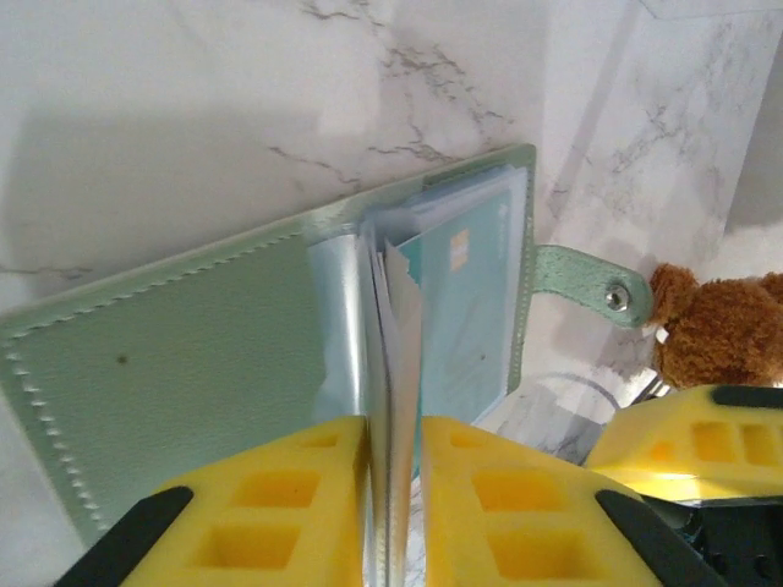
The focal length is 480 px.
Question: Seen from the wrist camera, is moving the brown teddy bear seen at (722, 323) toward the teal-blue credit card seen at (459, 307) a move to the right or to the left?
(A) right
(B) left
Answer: B

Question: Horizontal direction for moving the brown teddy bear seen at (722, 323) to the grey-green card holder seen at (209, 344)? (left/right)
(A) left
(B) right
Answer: A

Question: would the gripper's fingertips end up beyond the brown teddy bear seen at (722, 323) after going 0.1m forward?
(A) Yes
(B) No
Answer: B

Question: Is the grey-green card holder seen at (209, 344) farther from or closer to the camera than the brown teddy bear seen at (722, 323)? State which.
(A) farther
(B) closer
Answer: B

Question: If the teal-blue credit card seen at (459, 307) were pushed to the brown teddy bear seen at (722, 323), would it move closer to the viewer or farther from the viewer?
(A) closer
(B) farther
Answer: B

